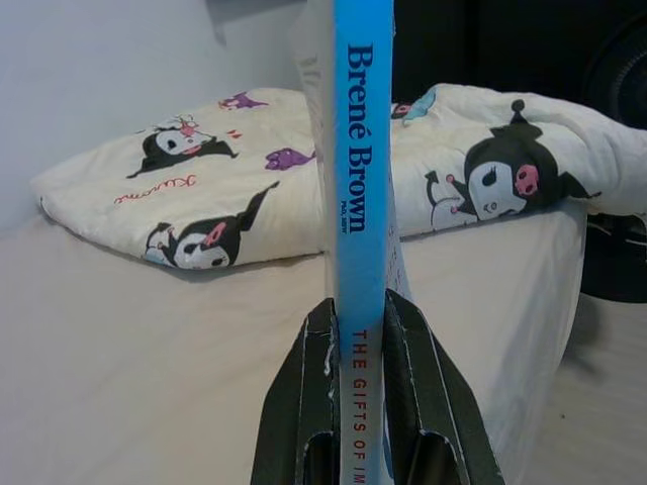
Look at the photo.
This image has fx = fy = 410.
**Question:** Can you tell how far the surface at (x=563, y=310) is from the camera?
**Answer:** 532 mm

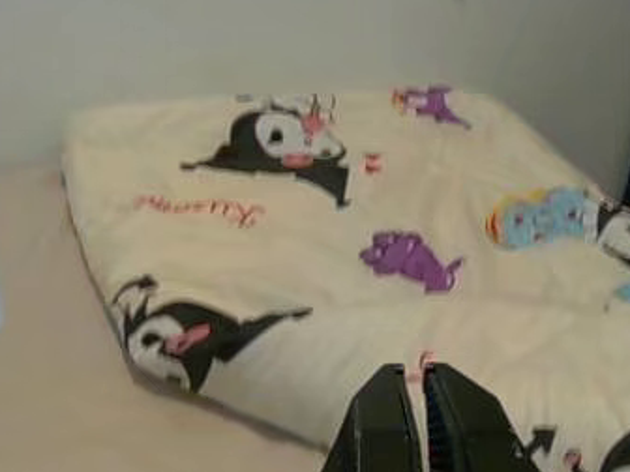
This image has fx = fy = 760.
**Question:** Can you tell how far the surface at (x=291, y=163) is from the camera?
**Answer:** 943 mm

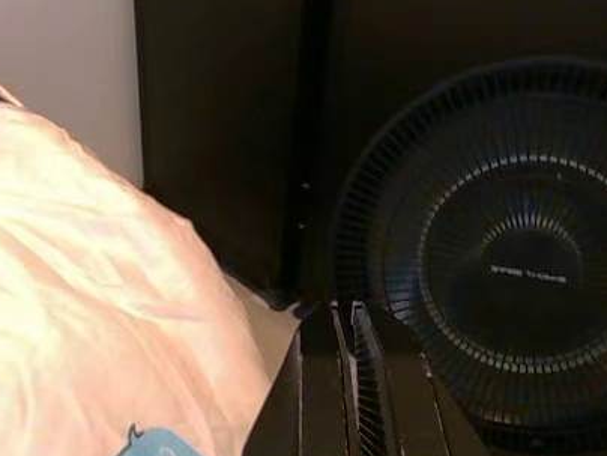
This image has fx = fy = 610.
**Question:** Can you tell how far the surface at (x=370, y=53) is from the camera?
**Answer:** 831 mm

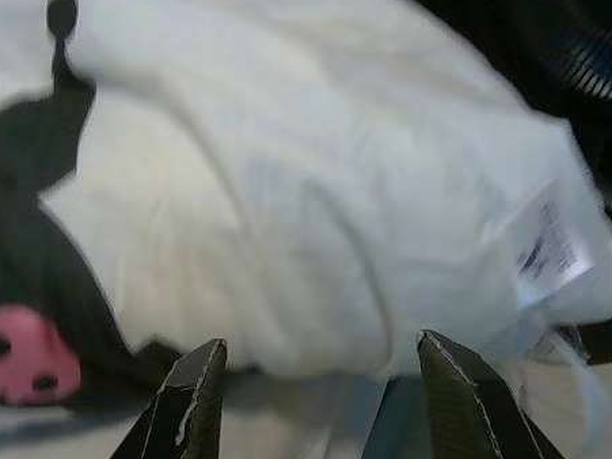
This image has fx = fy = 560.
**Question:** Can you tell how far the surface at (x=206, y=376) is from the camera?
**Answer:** 92 mm

